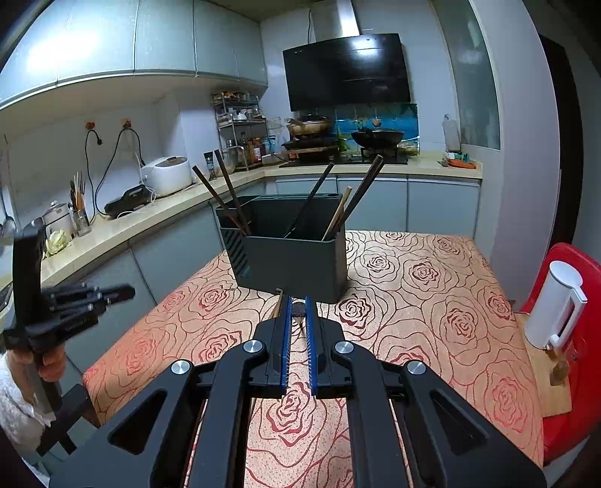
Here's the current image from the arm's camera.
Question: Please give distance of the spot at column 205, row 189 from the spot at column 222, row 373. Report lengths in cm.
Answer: 108.9 cm

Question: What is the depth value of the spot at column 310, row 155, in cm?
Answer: 136.5 cm

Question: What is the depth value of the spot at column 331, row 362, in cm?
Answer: 7.2 cm

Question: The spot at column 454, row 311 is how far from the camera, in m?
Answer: 0.294 m

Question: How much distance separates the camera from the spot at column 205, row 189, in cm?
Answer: 101.6 cm

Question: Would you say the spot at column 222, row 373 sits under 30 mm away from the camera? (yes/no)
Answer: no

